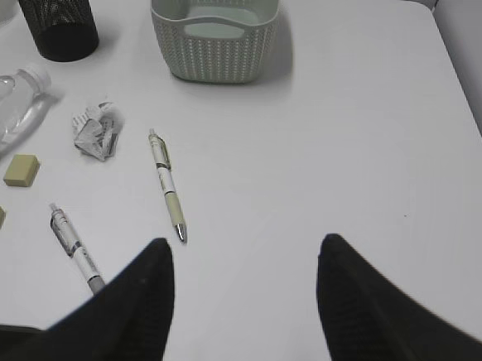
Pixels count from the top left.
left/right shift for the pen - left: 3.0 inches
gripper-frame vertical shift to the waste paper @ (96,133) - down: 2.3 inches
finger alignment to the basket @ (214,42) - left: 1.2 inches, up: 1.1 inches
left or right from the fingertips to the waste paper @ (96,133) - left
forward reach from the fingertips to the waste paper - 12.8 inches
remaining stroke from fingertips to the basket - 14.7 inches
